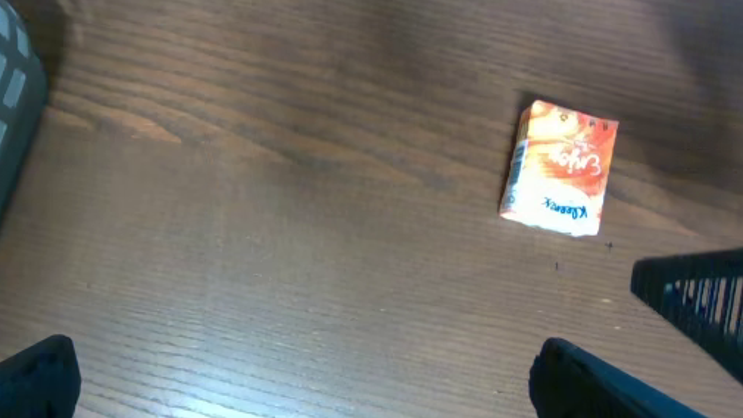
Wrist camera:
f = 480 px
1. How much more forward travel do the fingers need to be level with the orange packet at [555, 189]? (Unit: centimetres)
Estimated 19.5 centimetres.
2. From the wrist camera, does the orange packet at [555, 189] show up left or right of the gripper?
Confirmed: right.
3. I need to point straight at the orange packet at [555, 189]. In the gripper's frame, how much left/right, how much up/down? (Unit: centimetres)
It's 15.6 centimetres to the right and 5.3 centimetres down in the gripper's frame.
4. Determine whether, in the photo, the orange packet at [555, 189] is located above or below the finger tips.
In the photo, the orange packet at [555, 189] is above the finger tips.
